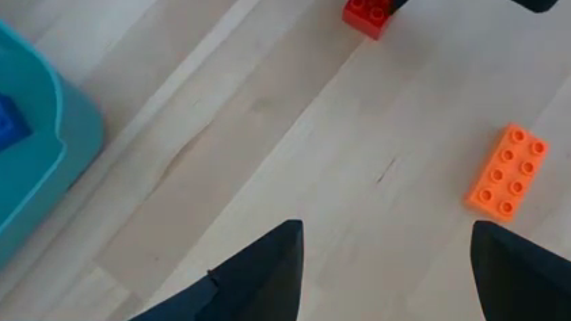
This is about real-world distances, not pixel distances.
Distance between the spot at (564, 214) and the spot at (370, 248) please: 0.146 m
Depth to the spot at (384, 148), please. 0.316 m
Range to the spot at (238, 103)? 0.330 m
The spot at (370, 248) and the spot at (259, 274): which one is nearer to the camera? the spot at (259, 274)
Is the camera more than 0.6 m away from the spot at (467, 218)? no
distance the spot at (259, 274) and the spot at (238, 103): 0.262 m
